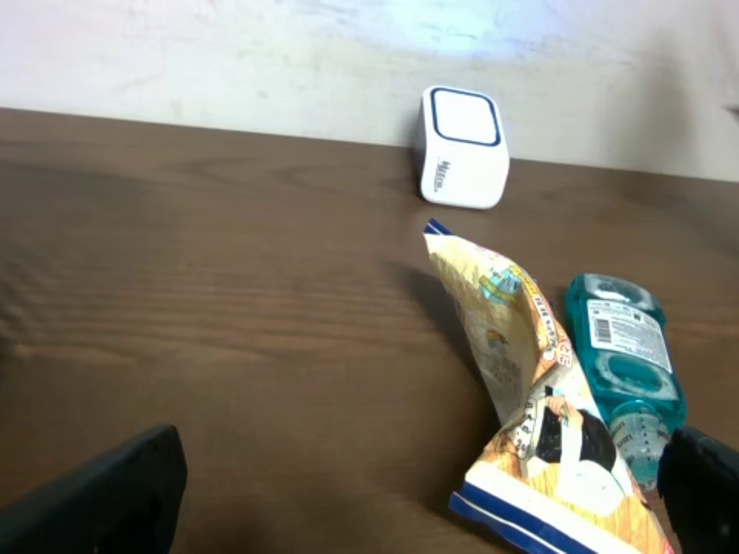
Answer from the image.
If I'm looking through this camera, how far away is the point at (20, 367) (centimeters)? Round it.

roughly 29 cm

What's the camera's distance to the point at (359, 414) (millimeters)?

roughly 293 mm

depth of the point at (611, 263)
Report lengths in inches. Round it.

roughly 19 in

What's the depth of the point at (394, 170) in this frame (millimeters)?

roughly 565 mm

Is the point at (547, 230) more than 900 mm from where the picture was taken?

nope

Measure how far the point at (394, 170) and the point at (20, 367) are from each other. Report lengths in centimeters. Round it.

roughly 39 cm

